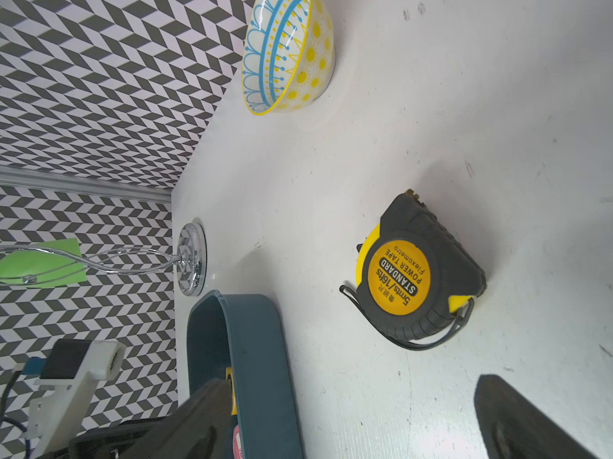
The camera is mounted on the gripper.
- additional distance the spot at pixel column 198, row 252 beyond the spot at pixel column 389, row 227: 14.3 in
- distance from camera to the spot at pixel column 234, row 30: 16.0 in
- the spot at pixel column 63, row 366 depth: 9.6 in
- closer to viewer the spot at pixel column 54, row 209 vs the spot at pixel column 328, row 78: The spot at pixel column 328, row 78
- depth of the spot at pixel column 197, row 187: 23.0 in
